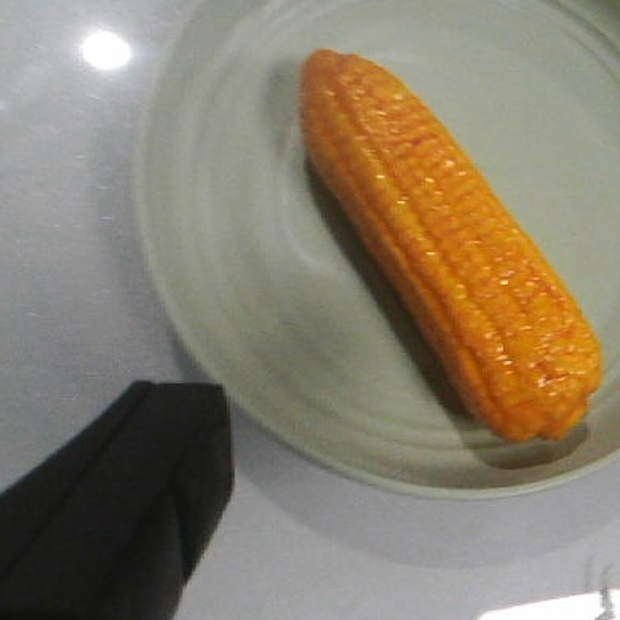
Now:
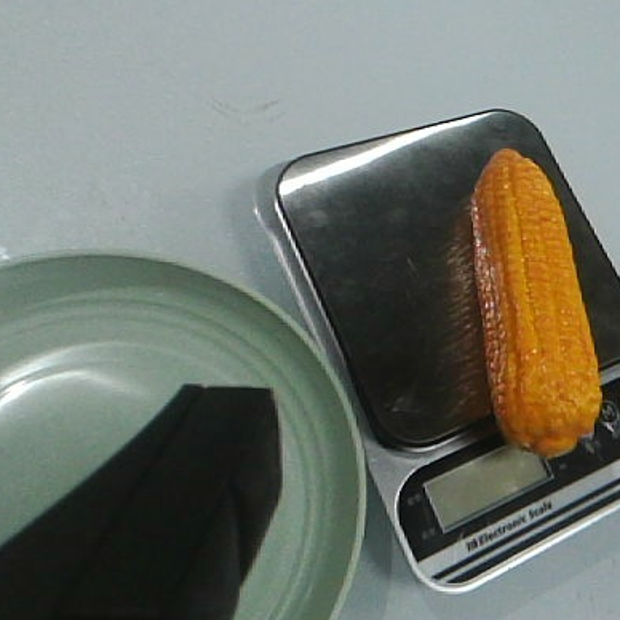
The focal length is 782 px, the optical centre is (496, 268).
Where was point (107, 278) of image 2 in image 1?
out of view
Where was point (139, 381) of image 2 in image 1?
[523, 73]
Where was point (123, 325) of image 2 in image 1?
[520, 8]
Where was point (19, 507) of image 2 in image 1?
hidden
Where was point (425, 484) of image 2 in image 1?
out of view
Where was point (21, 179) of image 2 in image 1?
out of view
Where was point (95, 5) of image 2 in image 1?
out of view
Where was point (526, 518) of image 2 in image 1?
out of view
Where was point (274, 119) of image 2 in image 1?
out of view
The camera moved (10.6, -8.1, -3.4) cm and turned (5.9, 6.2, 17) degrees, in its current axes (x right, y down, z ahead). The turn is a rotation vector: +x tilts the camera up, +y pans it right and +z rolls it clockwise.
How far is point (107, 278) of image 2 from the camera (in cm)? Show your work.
In image 1: out of view, so can't triangulate
Estimated depth: about 31.8 cm
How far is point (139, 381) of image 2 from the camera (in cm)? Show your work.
In image 1: (523, 73)
Lens distortion: small
Corrected for the turn = (523, 73) rotated by (-5.9, -6.2, -17) degrees = (394, 168)
Shift in x = 394 - 139 = 255 px
Pixels from centre = 394 - 496 = -102 px
Depth = (focal length * move right - pixels from centre * move ahead) / shift = (782 * 10.6 - (-102) * (-3.4)) / 255 = (8289.2 - 346.8) / 255 = 7942.4 / 255 = 31.1 cm
